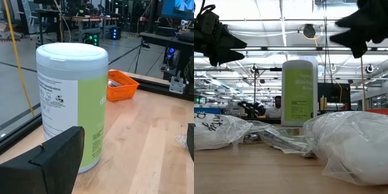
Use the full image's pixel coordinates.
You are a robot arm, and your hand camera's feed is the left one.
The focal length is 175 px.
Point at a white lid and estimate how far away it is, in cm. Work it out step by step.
Pixel: (72, 52)
Edges: (36, 56), (107, 56)
Size in pixels = 107 - 36 = 71 px
True size ≈ 9.8 cm
Distance = focal length * true size / size in pixels = 175 * 9.8 / 71 = 24.2 cm
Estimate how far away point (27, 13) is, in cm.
502.2
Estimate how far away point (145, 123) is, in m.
0.488
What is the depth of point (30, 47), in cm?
451.6
